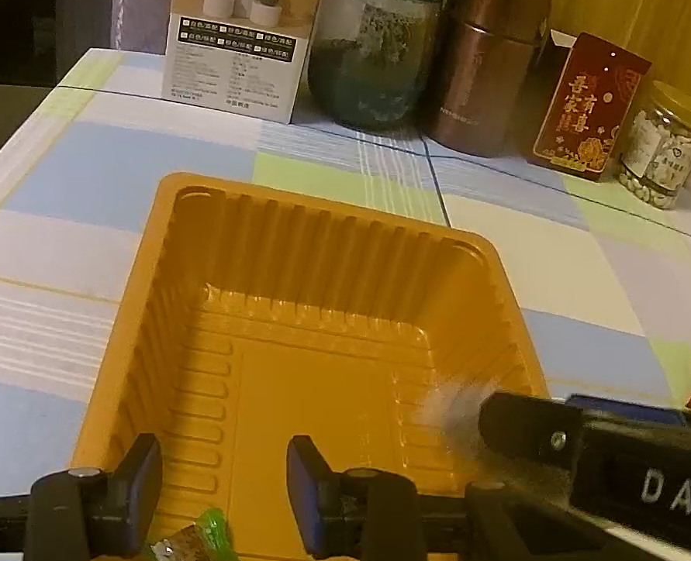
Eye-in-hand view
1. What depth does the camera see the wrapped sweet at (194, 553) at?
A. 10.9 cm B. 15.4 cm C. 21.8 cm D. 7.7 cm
C
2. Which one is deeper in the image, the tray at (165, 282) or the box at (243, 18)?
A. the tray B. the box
B
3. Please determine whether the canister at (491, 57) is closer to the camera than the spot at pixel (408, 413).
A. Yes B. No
B
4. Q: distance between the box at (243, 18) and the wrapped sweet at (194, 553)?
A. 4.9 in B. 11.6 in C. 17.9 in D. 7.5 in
C
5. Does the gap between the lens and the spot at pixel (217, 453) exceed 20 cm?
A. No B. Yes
B
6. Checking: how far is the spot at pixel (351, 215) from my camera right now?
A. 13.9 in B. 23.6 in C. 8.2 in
A
